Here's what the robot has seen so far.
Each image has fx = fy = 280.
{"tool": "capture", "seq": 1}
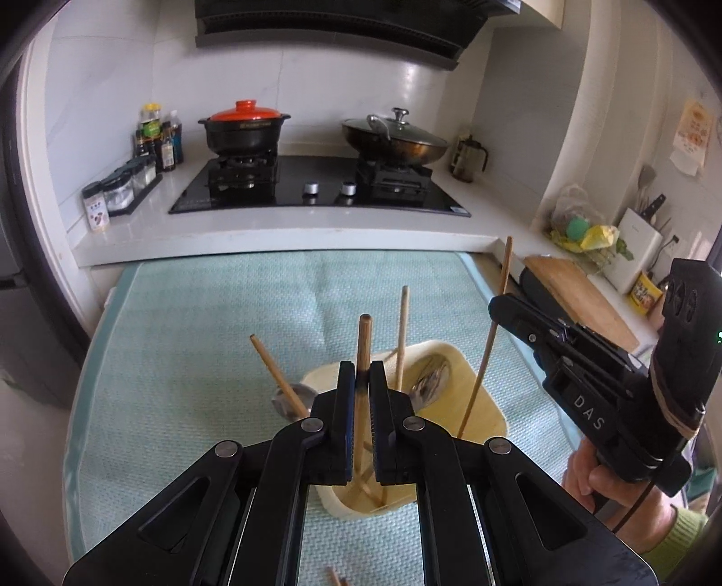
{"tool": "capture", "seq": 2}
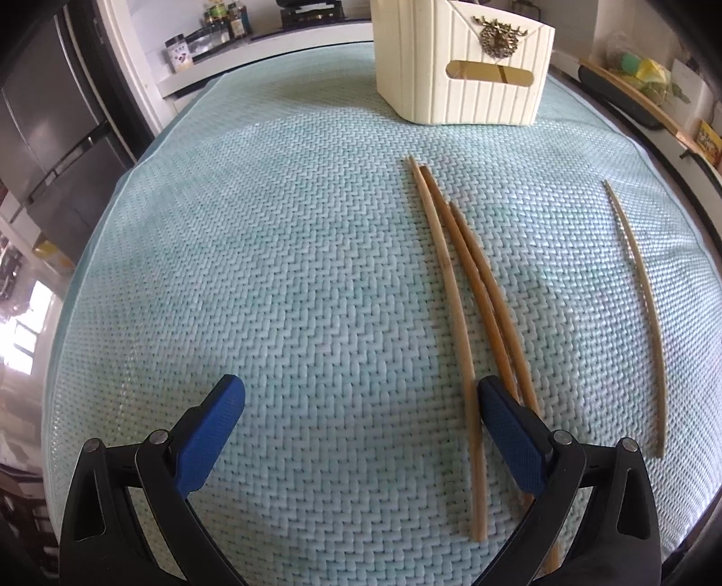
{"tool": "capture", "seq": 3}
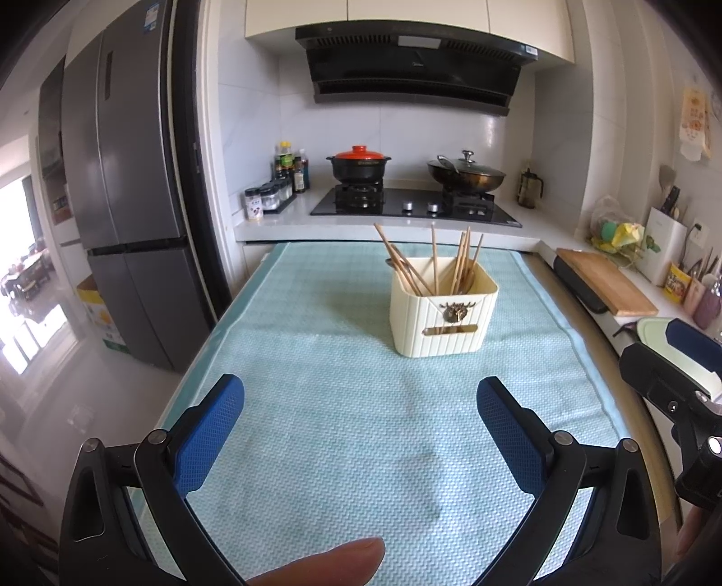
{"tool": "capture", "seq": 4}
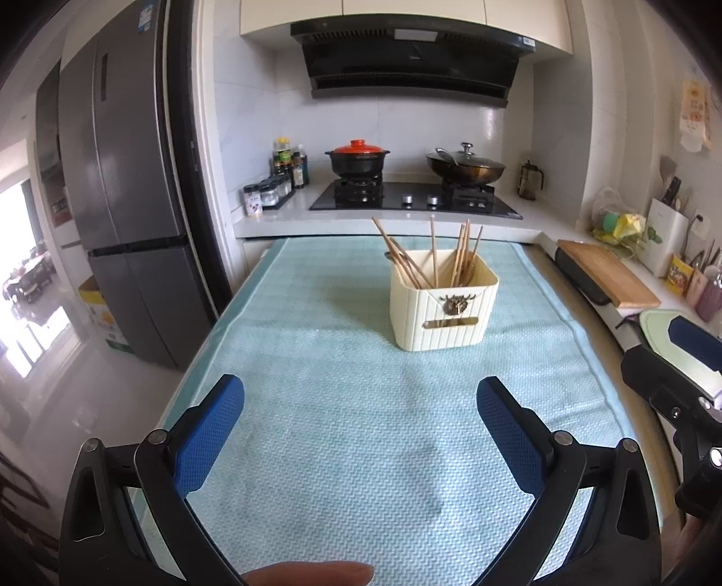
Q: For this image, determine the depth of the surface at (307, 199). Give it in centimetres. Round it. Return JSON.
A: {"estimate_cm": 105}
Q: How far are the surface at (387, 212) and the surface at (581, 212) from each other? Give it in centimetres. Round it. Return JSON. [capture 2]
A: {"estimate_cm": 16}
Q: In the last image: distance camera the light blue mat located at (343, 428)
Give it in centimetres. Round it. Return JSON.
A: {"estimate_cm": 35}
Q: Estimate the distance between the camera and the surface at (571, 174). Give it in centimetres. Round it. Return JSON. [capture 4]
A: {"estimate_cm": 80}
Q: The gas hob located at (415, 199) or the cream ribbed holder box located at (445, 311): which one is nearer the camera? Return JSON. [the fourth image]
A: {"estimate": "cream ribbed holder box"}
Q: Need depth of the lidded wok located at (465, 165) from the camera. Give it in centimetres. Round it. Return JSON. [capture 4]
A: {"estimate_cm": 85}
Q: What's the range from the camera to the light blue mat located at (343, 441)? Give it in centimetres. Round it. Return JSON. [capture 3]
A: {"estimate_cm": 34}
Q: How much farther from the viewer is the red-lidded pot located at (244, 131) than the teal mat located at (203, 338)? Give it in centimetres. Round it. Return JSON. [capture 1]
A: {"estimate_cm": 18}
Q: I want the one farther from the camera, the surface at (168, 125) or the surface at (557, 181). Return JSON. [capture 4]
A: {"estimate": "surface at (557, 181)"}
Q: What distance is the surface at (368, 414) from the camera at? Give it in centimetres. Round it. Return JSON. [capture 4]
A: {"estimate_cm": 37}
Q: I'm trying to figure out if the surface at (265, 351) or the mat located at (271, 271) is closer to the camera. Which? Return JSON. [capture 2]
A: {"estimate": "surface at (265, 351)"}
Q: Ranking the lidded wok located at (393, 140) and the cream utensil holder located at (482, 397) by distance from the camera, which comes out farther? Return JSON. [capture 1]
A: {"estimate": "lidded wok"}
